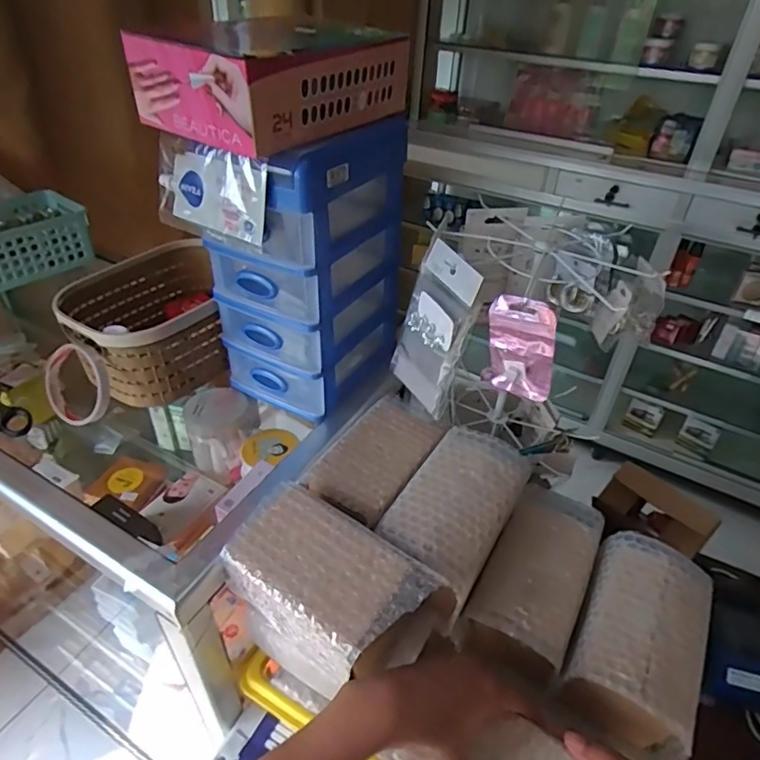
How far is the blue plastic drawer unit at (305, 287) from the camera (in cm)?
56.4
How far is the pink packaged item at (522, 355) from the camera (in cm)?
46.8
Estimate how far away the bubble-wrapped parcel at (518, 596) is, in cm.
51.9
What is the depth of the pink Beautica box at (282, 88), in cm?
46.4
